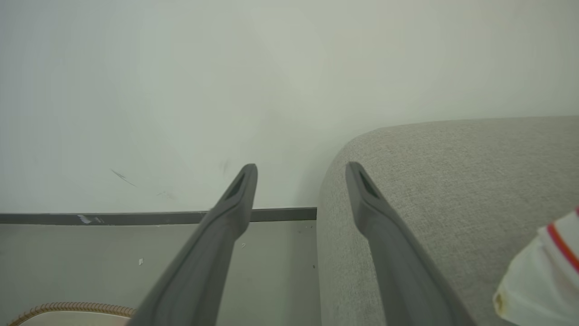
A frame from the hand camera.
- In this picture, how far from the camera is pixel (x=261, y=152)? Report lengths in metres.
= 0.469
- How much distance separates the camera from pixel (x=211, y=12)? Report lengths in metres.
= 0.317
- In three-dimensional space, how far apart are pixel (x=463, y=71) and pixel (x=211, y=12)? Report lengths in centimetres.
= 40.0
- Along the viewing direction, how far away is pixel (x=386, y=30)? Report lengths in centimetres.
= 32.1
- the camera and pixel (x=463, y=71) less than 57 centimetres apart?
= Yes
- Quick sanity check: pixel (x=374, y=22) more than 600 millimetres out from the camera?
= No
